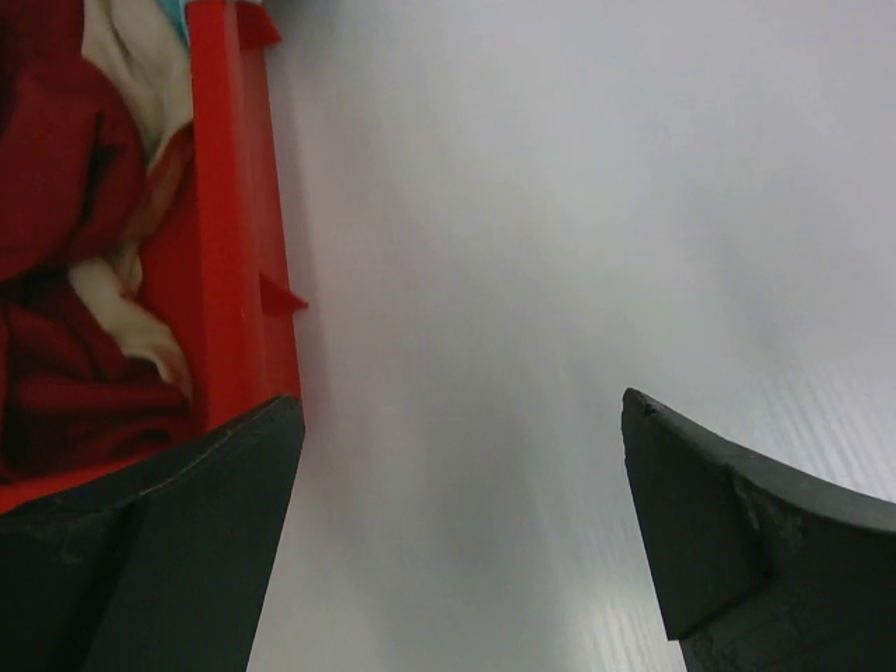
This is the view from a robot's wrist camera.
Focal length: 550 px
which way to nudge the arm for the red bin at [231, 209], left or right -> Going by the photo, left.
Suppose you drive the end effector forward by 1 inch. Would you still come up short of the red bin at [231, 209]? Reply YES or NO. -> YES.
